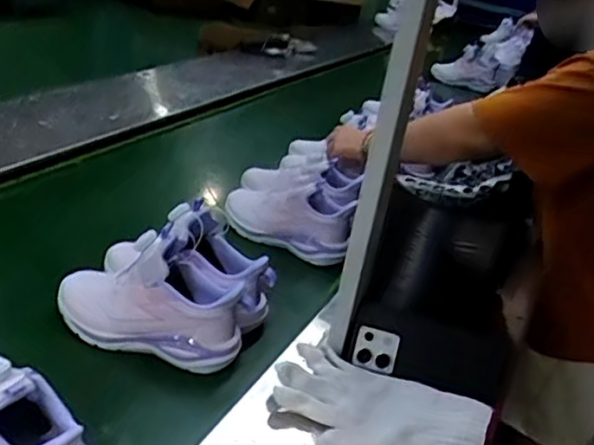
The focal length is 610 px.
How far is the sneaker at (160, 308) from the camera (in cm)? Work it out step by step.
Edge pixels: (59, 286), (241, 334)
Physical size across the line of sight ≈ 21.5 cm
Size in pixels = √((241 - 59)² + (334 - 286)²) = 188 px
Distance from the camera = focal length × physical size / size in pixels = 610 × 21.5 / 188 = 69.8 cm
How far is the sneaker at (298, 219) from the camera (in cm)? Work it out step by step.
Edge pixels: (227, 197), (348, 243)
Physical size across the line of sight ≈ 20.7 cm
Size in pixels = √((348 - 227)² + (243 - 197)²) = 129 px
Distance from the camera = focal length × physical size / size in pixels = 610 × 20.7 / 129 = 97.9 cm
